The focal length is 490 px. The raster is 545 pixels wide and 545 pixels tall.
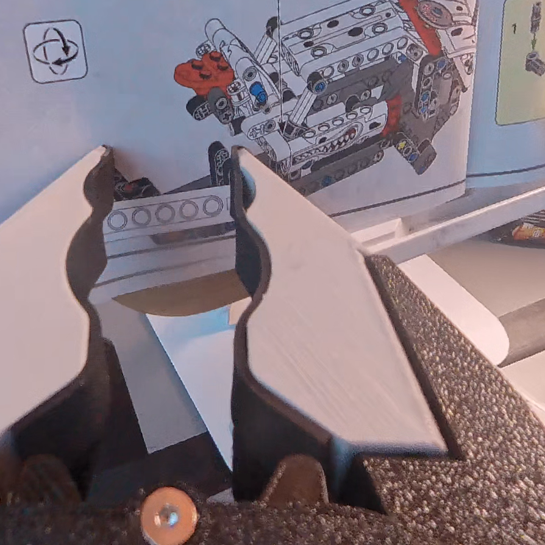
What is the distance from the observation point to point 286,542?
0.182 feet

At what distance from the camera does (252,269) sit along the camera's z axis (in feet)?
0.35

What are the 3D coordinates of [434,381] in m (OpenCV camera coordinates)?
(0.022, 0.015, 0.080)

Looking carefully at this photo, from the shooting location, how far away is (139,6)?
124 mm

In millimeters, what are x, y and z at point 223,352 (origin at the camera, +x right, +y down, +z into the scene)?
(-38, 51, 342)

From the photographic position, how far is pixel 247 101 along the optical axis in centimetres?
15.1

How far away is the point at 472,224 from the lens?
215mm

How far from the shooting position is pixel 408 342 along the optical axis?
0.09 m

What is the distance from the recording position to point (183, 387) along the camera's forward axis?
0.32m

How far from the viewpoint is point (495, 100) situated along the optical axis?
0.21 meters

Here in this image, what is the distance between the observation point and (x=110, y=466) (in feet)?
0.94
